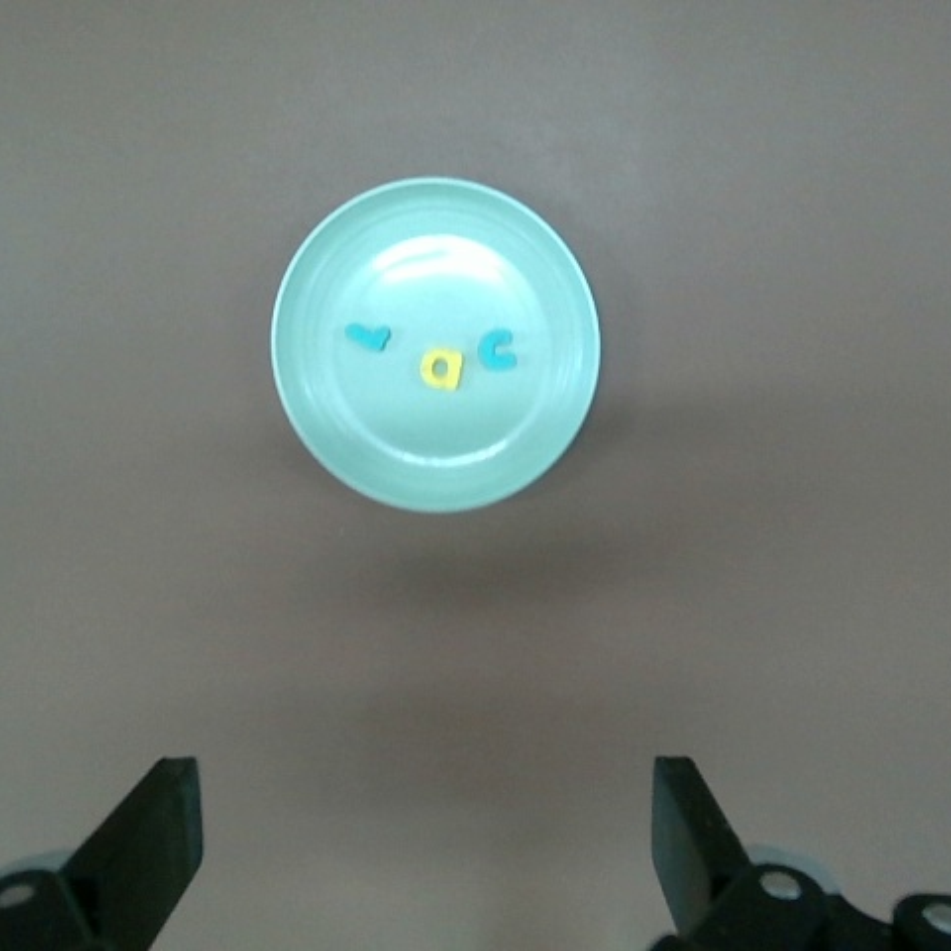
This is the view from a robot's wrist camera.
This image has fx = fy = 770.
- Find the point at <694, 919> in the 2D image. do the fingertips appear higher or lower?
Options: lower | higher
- higher
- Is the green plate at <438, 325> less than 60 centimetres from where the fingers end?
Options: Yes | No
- Yes
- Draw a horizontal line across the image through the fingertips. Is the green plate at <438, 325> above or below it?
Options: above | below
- above
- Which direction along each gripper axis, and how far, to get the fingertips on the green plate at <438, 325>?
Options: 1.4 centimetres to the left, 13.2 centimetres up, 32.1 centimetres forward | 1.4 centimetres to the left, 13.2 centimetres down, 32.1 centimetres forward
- 1.4 centimetres to the left, 13.2 centimetres up, 32.1 centimetres forward
